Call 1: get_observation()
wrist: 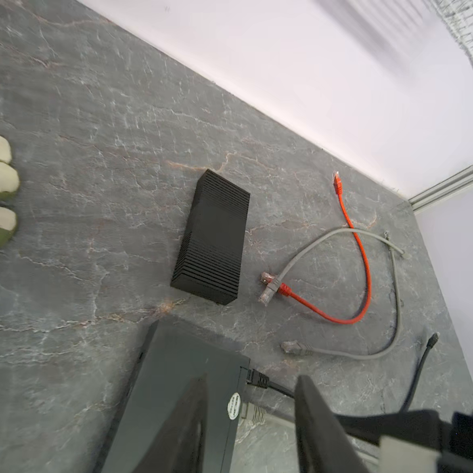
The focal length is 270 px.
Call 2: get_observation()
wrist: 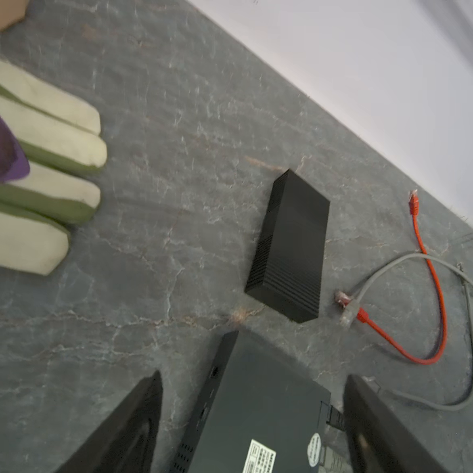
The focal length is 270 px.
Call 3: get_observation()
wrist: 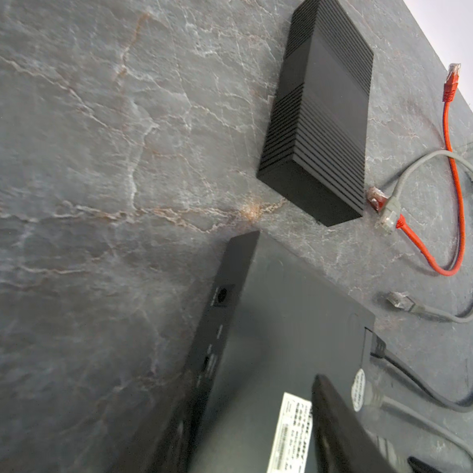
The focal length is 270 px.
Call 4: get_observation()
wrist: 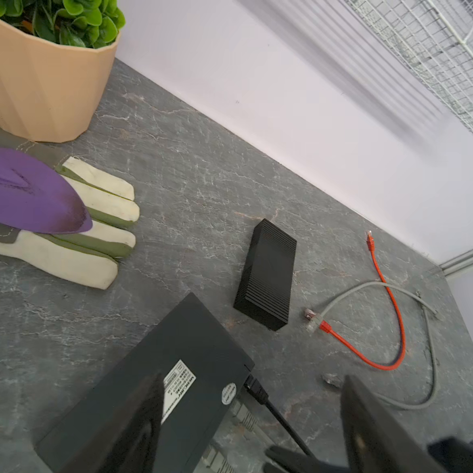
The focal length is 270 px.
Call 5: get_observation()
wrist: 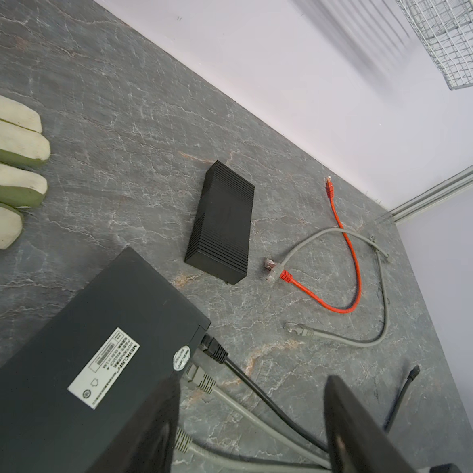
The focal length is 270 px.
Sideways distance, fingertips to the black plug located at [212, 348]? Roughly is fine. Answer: 3cm to the left.
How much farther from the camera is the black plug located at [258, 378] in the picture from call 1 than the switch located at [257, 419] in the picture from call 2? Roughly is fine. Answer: 9cm.
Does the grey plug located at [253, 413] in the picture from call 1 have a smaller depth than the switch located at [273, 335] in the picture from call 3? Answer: No.
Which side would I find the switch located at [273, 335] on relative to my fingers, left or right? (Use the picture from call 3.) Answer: Right.
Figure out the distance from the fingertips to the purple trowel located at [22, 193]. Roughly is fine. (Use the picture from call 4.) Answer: 27cm.
